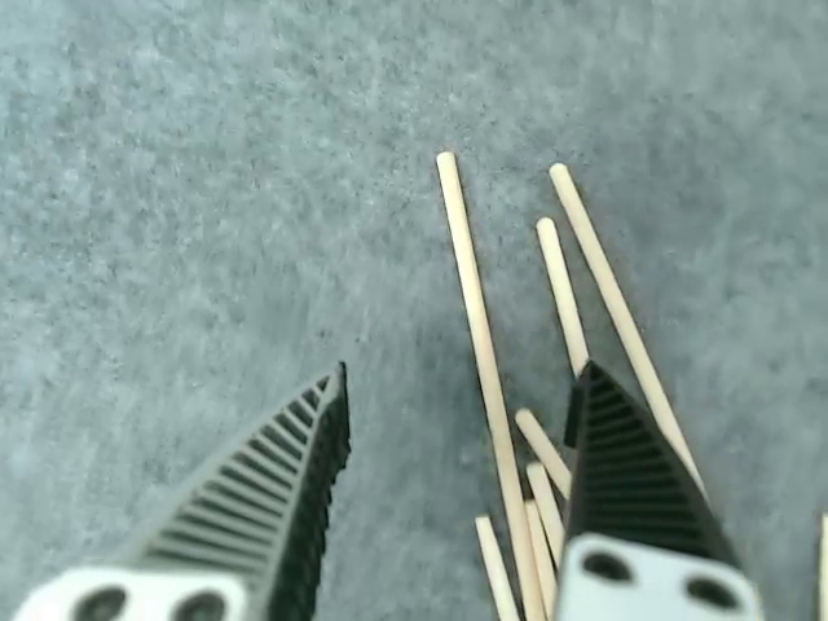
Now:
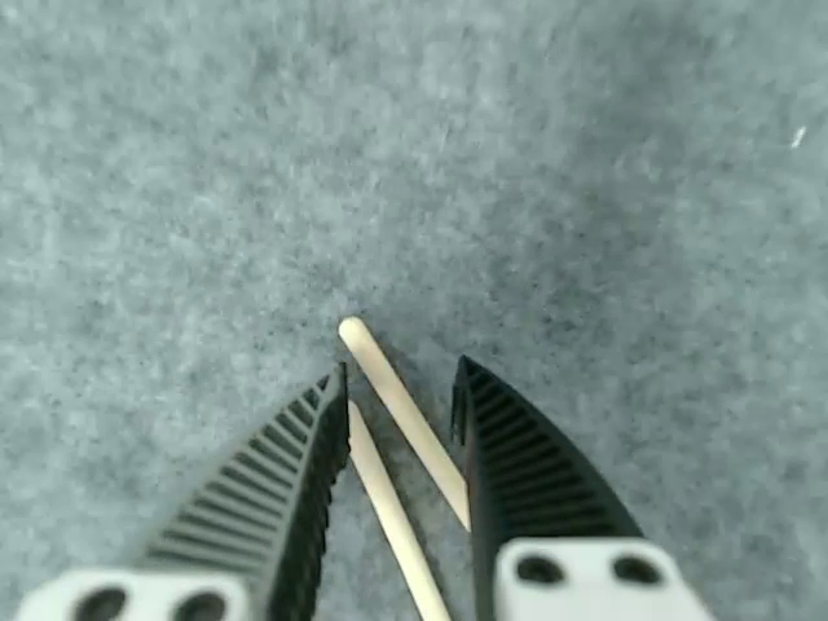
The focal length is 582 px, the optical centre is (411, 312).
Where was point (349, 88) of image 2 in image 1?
[571, 31]
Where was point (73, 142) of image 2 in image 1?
[398, 34]
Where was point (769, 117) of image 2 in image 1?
out of view
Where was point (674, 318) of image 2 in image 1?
[767, 214]
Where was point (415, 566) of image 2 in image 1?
[579, 347]
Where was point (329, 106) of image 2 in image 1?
[557, 40]
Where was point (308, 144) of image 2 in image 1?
[541, 60]
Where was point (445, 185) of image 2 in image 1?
[624, 101]
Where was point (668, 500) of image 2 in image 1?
[755, 338]
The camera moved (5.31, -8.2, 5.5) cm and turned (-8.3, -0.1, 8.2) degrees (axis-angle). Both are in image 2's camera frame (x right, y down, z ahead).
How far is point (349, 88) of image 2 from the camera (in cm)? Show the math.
In image 1: (571, 31)
Lens distortion: small
Corrected for the turn = (571, 31) rotated by (8.3, 0.1, -8.2) degrees = (535, -104)
Parallax in y = -104 − 88 = -192 px
Pixels from centre = -104 − 312 = -416 px
Depth = (focal length × move down − pixels from centre × move ahead) / parallax = (582 × (-8.2) − (-416) × 5.5) / (-192) = (-4772.4 − (-2288)) / (-192) = -2484.4 / (-192) = 12.9 cm
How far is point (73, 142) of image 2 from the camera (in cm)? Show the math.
In image 1: (398, 34)
Lens distortion: small
Corrected for the turn = (398, 34) rotated by (8.3, 0.1, -8.2) degrees = (349, -73)
Parallax in x = 349 − 73 = 276 px
Pixels from centre = 349 − 411 = -62 px
Depth = (focal length × move right − pixels from centre × move ahead) / parallax = (582 × 5.31 − (-62) × 5.5) / 276 = (3090.42 − (-341)) / 276 = 3431.42 / 276 = 12.4 cm
